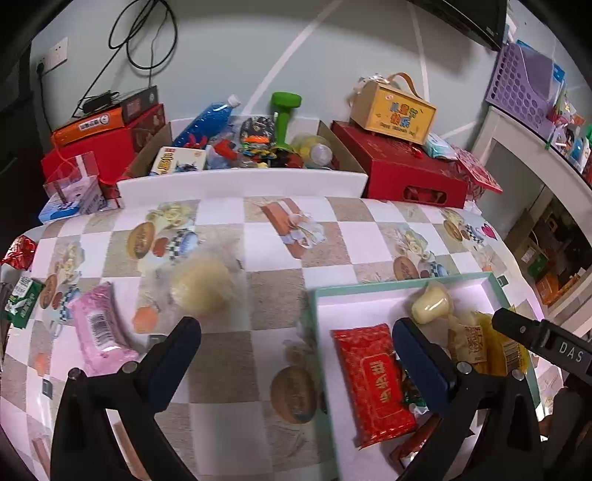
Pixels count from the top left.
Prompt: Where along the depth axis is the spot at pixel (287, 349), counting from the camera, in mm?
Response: Approximately 194 millimetres.

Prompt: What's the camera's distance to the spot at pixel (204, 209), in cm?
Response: Approximately 27.5 centimetres.

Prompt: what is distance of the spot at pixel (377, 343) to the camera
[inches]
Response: Approximately 7.6 inches.

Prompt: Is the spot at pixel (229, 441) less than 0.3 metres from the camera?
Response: Yes.

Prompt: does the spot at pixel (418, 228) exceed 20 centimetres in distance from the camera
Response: Yes.

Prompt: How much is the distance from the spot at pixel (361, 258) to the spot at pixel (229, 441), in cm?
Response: Approximately 24.3 centimetres.

